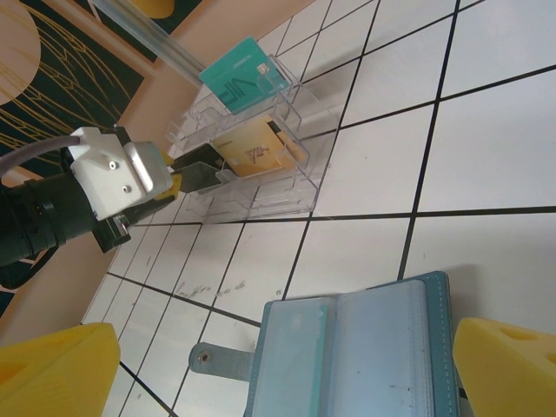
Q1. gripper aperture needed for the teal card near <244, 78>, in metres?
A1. Close to 0.052m.

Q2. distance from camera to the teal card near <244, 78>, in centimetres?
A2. Somewhere near 31.8cm.

